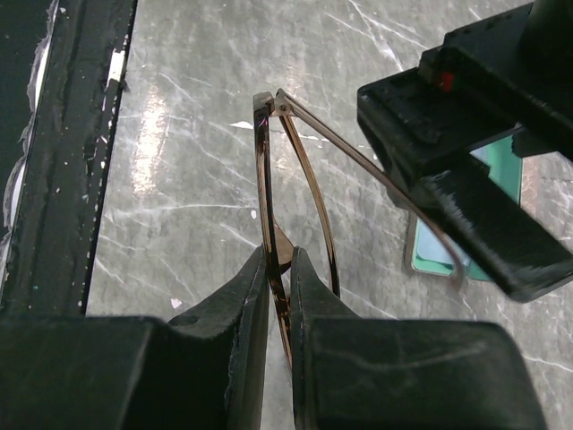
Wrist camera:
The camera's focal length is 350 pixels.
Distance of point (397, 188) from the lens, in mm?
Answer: 190 millimetres
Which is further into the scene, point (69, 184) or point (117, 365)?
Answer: Point (69, 184)
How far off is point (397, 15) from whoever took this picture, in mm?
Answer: 397 millimetres
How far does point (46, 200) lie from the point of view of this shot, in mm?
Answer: 298 millimetres
